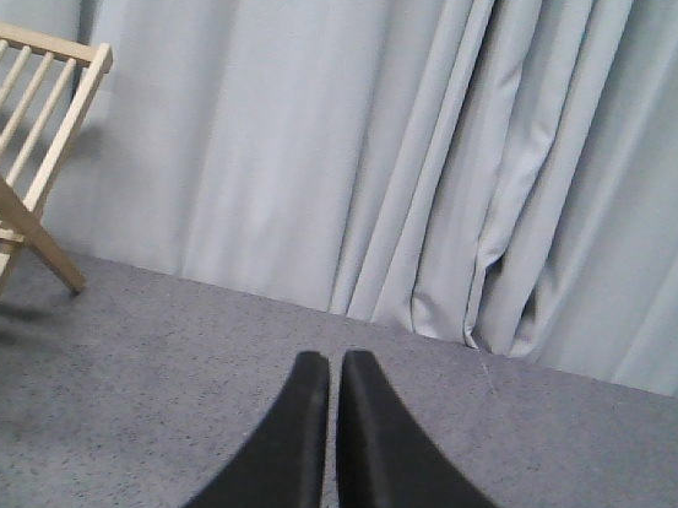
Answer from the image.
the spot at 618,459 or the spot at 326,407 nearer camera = the spot at 326,407
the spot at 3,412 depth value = 0.505 m
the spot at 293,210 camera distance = 0.736 m
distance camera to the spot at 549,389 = 0.778 m
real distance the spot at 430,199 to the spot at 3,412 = 0.480 m
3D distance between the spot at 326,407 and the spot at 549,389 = 0.750 m
